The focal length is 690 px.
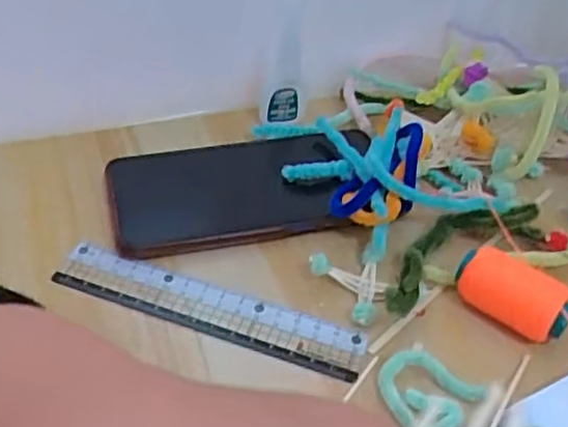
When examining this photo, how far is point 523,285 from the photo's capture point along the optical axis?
331 mm

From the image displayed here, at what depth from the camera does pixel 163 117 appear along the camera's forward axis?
45.4cm

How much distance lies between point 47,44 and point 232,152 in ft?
0.407

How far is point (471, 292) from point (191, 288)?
13.8 cm

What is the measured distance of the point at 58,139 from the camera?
1.392ft

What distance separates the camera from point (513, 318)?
0.329 meters

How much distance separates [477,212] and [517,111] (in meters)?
0.106

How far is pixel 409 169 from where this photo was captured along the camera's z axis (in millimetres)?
394

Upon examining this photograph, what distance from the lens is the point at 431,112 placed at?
1.509ft

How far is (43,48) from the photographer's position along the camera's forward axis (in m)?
0.361

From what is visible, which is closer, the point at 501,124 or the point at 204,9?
the point at 204,9

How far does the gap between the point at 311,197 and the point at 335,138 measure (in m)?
0.043

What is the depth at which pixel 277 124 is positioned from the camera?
44.3cm

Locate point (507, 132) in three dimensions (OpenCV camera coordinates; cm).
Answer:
(15.0, -5.5, 46.6)

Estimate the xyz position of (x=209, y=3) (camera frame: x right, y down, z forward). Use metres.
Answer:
(-0.034, -0.096, 0.309)

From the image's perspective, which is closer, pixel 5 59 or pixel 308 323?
pixel 308 323

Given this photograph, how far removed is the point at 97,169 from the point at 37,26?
0.096 m

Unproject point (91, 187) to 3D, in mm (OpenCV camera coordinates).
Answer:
(-111, -15, 393)

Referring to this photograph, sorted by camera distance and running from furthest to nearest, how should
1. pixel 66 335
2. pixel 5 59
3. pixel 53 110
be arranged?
1. pixel 53 110
2. pixel 5 59
3. pixel 66 335

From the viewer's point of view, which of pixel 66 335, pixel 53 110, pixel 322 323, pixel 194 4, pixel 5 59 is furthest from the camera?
pixel 53 110

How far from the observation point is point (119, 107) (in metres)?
0.423

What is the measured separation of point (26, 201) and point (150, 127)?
0.110m

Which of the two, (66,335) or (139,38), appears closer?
(66,335)
